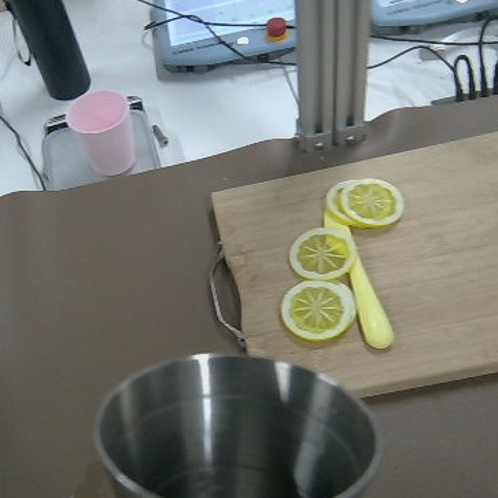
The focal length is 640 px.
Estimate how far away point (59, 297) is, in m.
0.620
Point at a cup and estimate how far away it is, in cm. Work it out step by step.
Pixel: (98, 117)
Opposite edges: (78, 137), (131, 128)
Span in pixels = √((131 − 78)² + (137 − 128)²) = 54 px
Actual span ≈ 6.2 cm
Depth = focal length × actual span ÷ span in pixels = 640 × 6.2 ÷ 54 = 73.5 cm
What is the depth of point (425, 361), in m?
0.498
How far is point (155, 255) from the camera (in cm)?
62.8
